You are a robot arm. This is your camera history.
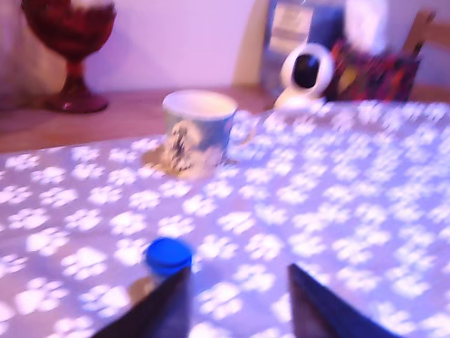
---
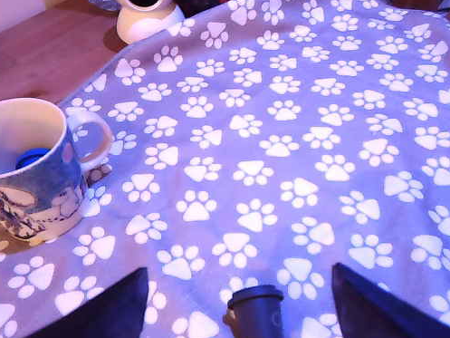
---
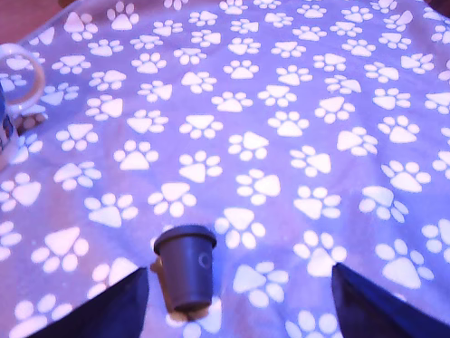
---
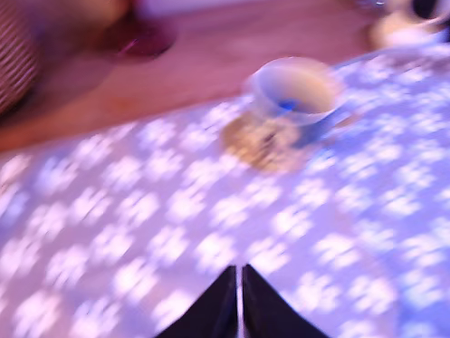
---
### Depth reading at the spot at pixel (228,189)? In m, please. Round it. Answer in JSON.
{"result_m": 0.39}

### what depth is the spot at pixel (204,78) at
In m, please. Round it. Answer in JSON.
{"result_m": 0.50}

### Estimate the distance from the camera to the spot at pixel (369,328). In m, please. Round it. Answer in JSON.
{"result_m": 0.31}

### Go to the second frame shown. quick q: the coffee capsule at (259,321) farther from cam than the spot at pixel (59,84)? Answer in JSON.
{"result": false}

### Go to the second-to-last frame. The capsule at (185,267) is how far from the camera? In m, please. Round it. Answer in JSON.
{"result_m": 0.21}

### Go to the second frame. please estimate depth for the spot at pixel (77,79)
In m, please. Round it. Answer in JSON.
{"result_m": 0.46}

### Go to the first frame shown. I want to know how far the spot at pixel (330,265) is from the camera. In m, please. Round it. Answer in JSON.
{"result_m": 0.36}

